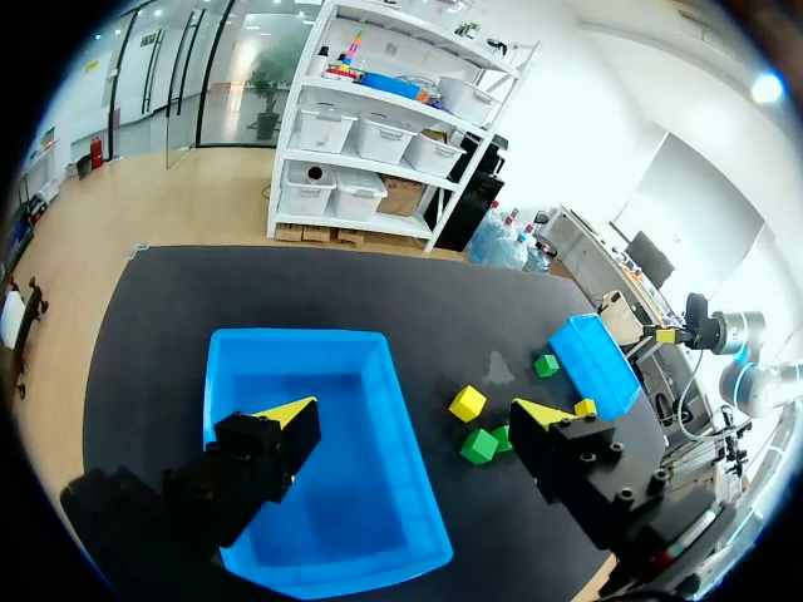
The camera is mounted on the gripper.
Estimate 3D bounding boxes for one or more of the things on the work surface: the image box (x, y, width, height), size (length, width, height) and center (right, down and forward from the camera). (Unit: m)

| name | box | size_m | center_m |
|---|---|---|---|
| green cube | [460, 429, 38, 35] | [0.037, 0.031, 0.027] | [0.087, 0.173, 0.267] |
| yellow cube | [449, 385, 38, 38] | [0.035, 0.031, 0.029] | [0.078, 0.129, 0.303] |

